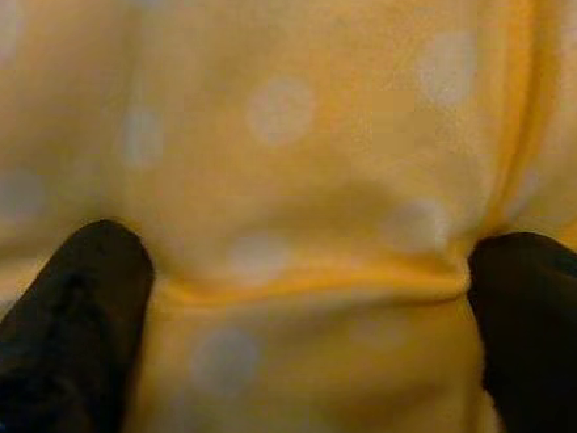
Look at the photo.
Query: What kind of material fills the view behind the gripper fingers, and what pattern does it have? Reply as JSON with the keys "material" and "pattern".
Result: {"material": "fabric", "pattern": "pale polka dots"}
Query: distance camera the yellow blanket located at (281, 230)
Report lengths in centimetres. Roughly is fine.
Result: 8
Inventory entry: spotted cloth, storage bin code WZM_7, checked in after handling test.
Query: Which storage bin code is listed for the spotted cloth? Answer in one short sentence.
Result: The storage bin code listed is WZM_7.
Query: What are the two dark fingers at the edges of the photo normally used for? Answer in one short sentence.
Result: They are used for gripping and picking things up.
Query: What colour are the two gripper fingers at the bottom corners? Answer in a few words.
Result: Black or very dark.
